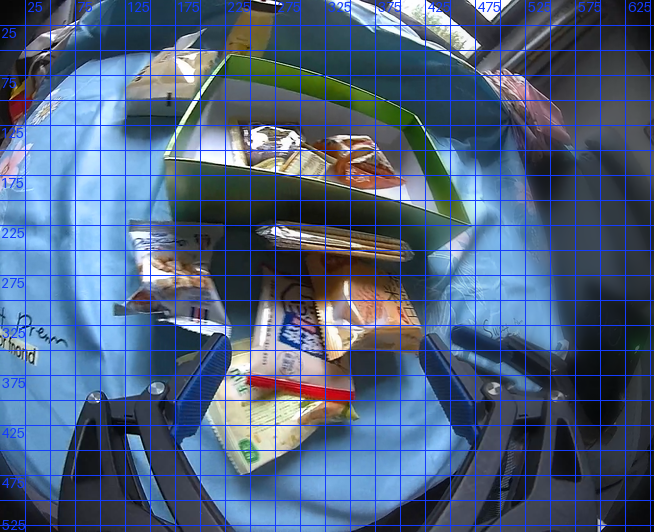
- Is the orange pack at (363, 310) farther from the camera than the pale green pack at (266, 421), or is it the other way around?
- The orange pack.
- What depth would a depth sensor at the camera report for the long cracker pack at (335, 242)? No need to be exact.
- Around 16 cm.
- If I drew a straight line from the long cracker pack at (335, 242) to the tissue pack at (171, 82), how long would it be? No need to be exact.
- Around 25 cm.
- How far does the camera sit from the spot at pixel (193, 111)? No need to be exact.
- Around 14 cm.
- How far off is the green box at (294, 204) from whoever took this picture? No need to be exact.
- Around 17 cm.
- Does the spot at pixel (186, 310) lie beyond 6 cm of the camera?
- Yep.
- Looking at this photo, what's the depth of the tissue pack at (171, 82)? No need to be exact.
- Around 17 cm.
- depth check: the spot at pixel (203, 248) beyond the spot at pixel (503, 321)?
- Nope.
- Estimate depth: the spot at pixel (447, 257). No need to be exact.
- Around 28 cm.
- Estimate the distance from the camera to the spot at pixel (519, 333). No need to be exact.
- Around 32 cm.
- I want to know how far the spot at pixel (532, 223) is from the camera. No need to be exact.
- Around 51 cm.
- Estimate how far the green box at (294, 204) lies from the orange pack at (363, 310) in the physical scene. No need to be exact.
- Around 9 cm.
